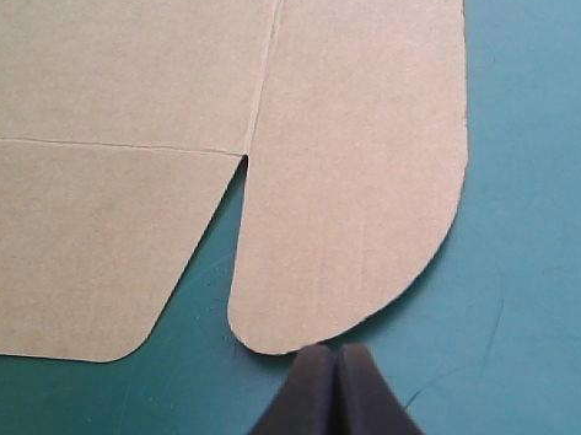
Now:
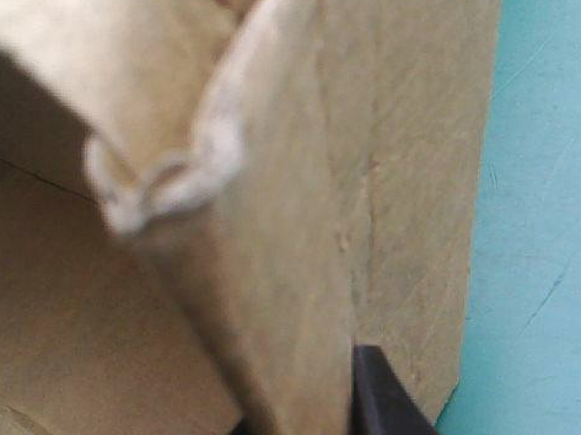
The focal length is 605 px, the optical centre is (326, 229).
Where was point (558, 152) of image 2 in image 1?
out of view
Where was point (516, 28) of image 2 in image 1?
out of view
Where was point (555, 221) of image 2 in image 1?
out of view
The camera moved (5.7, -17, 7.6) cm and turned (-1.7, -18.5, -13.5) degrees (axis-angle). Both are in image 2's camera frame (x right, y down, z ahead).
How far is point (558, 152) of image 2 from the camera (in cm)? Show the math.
In image 1: out of view, so can't triangulate
Depth by eye ≈ 25.0 cm
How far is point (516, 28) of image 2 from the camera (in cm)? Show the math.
In image 1: out of view, so can't triangulate
Depth by eye ≈ 28.6 cm
